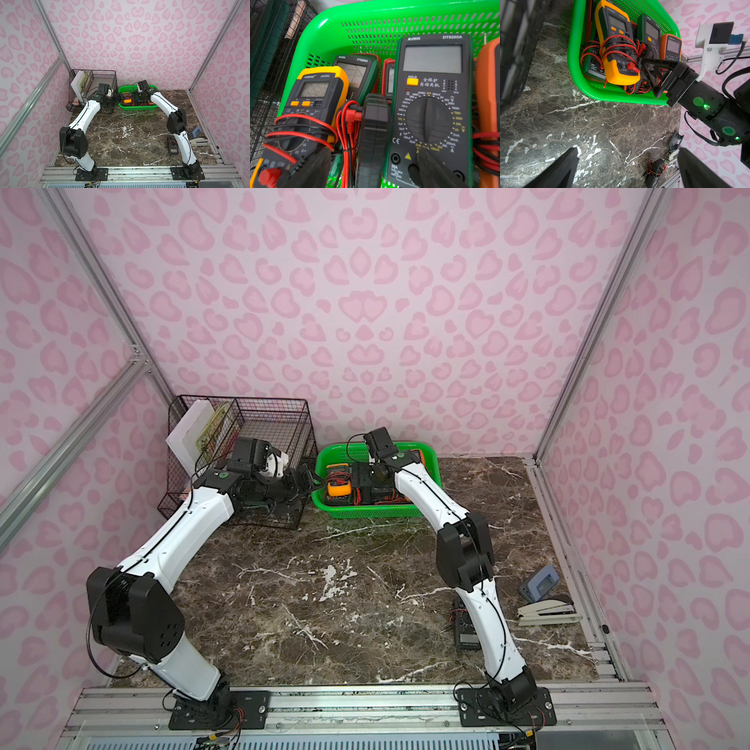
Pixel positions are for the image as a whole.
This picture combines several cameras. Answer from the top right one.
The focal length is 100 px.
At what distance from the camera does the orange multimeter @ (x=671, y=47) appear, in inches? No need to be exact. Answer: 13 inches.
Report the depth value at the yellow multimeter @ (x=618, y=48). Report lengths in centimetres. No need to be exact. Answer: 17 centimetres.
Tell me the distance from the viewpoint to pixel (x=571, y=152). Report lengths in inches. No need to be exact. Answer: 3 inches.
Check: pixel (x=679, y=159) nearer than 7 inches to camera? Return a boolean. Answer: True
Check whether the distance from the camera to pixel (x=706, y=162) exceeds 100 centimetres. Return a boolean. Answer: False
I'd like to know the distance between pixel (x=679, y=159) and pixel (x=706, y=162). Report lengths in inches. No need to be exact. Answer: 31 inches.
